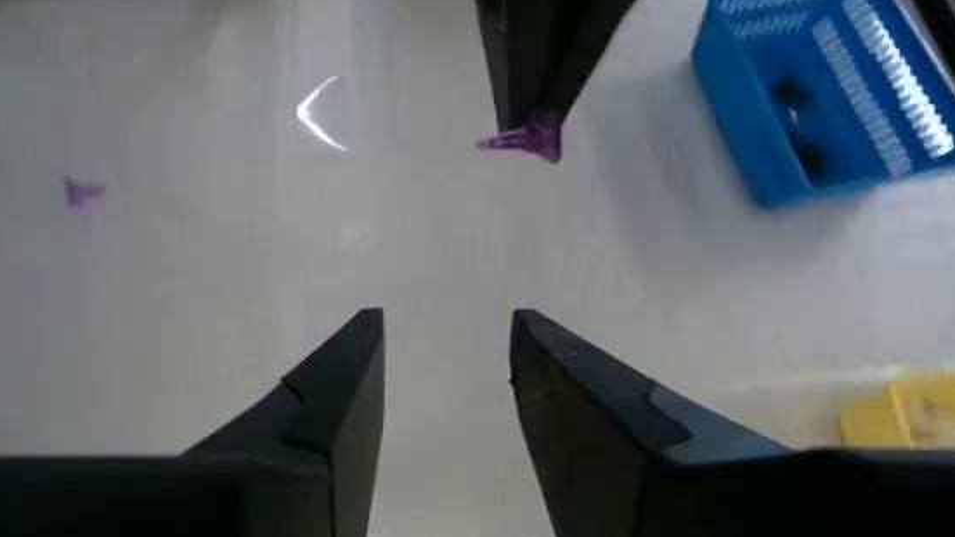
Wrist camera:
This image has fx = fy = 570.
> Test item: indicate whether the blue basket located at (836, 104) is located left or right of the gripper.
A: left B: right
B
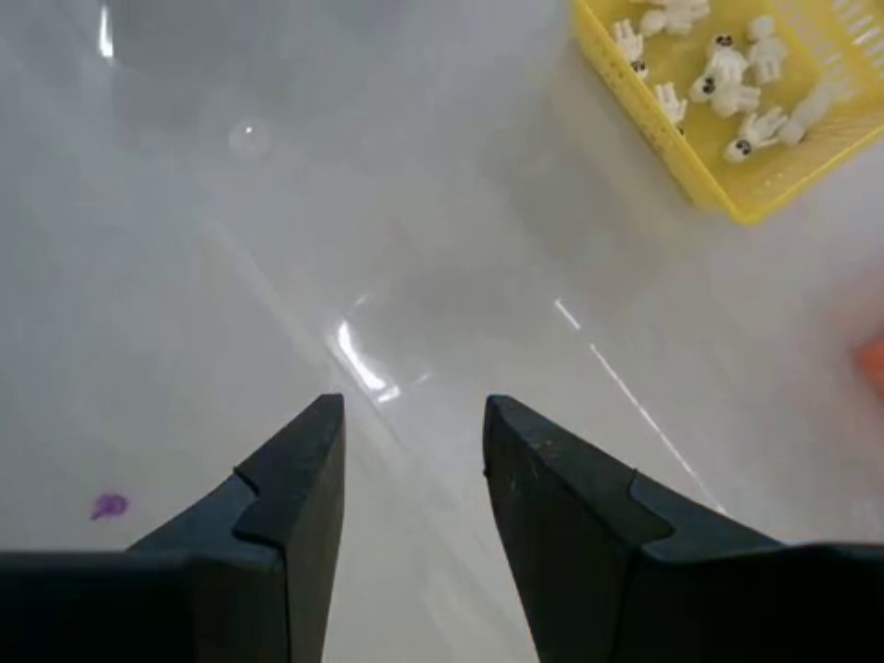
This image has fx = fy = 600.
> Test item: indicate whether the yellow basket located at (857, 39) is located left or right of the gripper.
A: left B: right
B
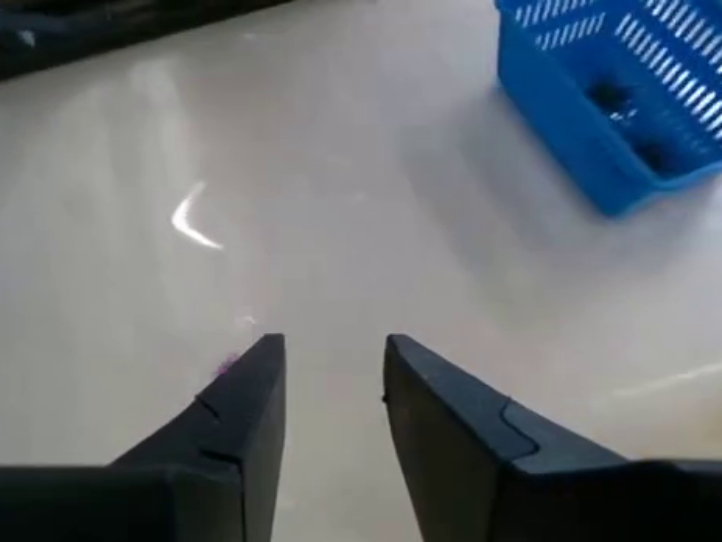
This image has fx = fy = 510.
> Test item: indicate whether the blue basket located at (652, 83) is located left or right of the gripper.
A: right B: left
A
